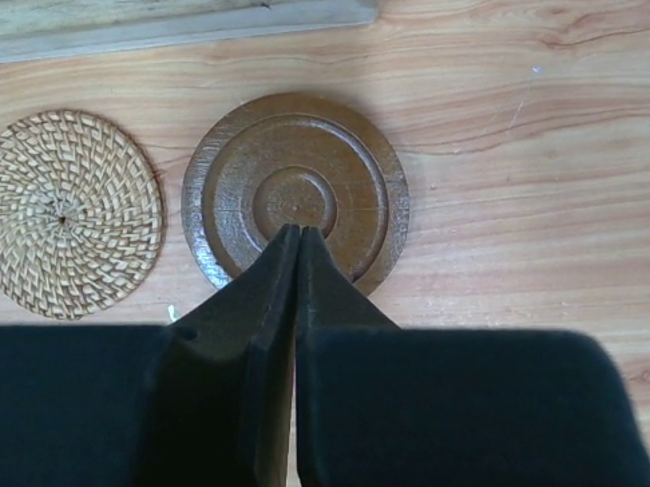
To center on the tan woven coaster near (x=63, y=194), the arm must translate left.
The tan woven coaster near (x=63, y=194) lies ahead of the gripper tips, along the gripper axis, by 8.1 cm.
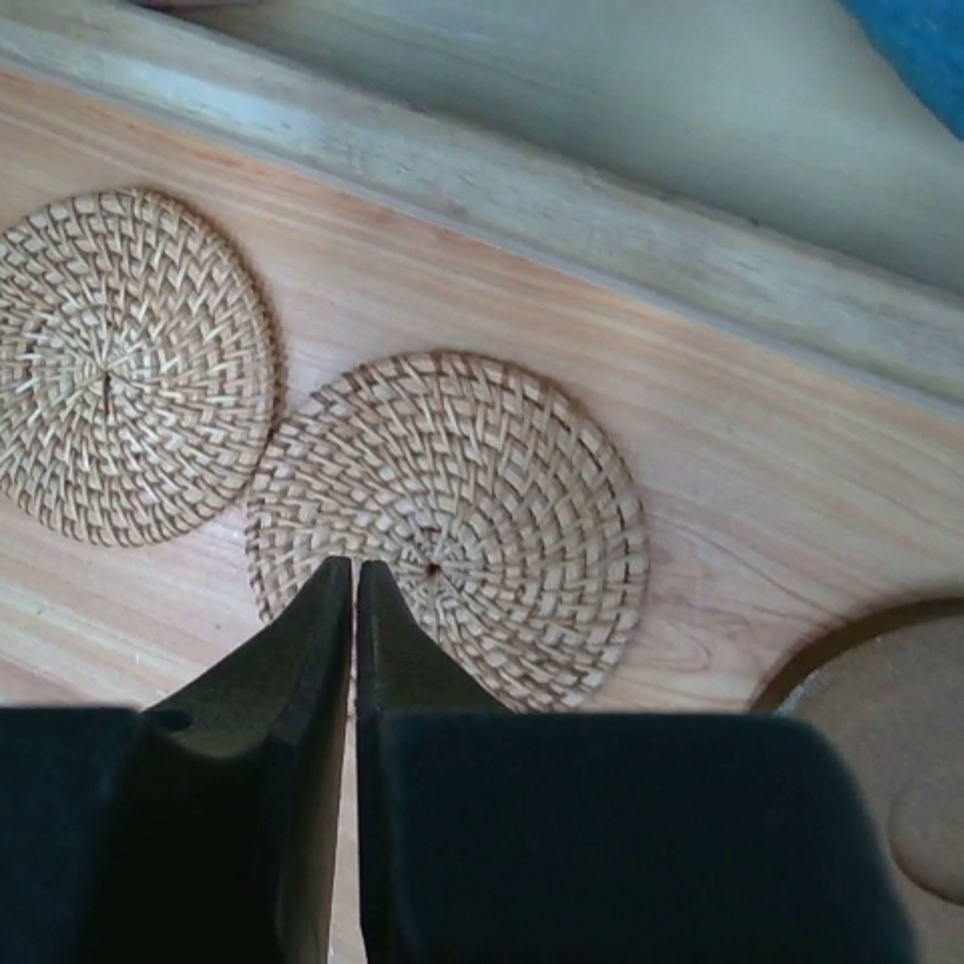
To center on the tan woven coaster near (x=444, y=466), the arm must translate right.
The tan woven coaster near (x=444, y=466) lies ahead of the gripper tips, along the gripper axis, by 5.0 cm.
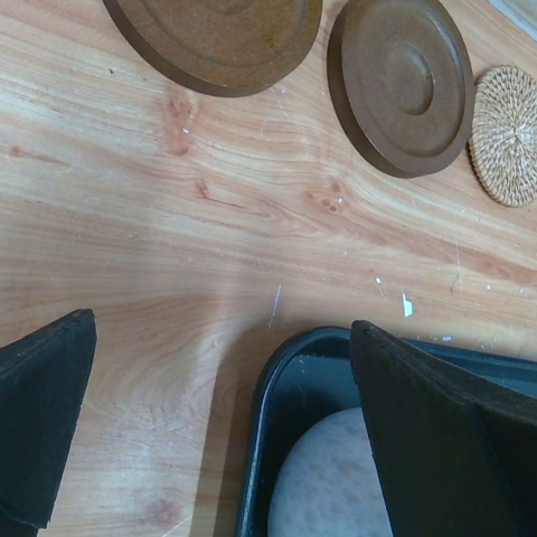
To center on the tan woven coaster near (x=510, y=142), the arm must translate right.
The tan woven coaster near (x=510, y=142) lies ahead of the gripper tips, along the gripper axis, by 18.0 cm.
